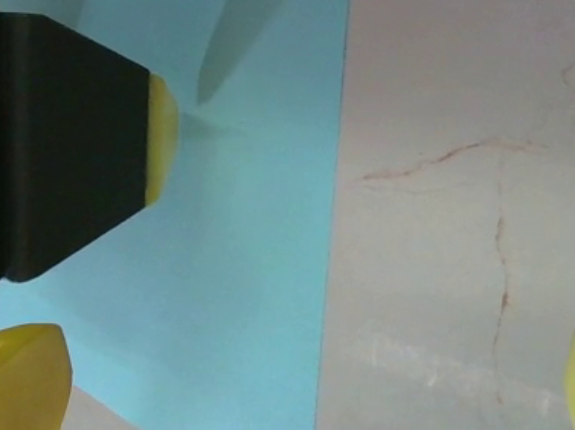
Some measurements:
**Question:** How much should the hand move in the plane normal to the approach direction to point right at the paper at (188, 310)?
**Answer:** left: 42 millimetres and down: 67 millimetres

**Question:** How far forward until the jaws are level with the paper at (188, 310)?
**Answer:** 83 millimetres

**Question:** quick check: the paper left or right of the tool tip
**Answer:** left

